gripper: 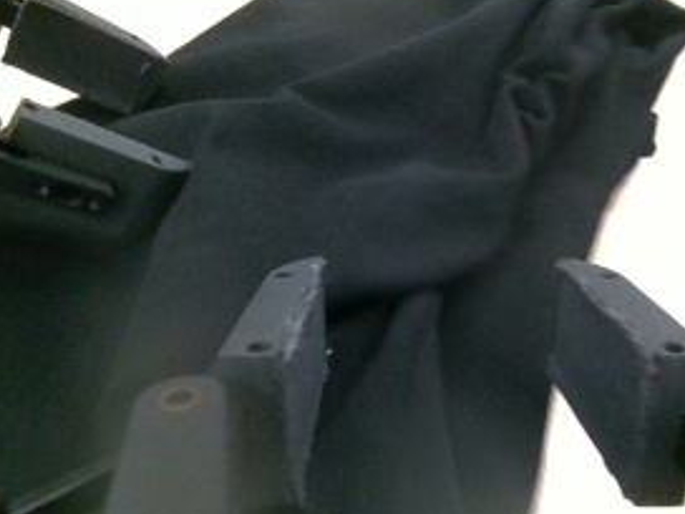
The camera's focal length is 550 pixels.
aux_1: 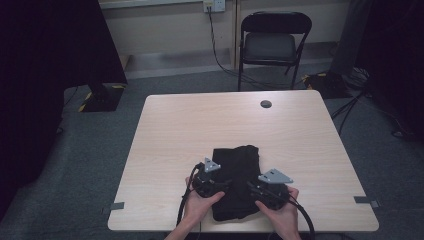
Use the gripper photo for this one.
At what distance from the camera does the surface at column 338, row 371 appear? 4.4 inches
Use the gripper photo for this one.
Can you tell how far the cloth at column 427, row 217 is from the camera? 5.6 inches
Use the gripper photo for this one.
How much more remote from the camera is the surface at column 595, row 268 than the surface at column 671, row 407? 0.9 inches
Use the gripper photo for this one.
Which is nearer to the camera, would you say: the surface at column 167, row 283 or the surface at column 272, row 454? The surface at column 272, row 454
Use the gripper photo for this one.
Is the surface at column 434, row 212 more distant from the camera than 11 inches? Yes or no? No
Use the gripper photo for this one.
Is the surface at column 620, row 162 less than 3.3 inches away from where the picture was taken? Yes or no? No
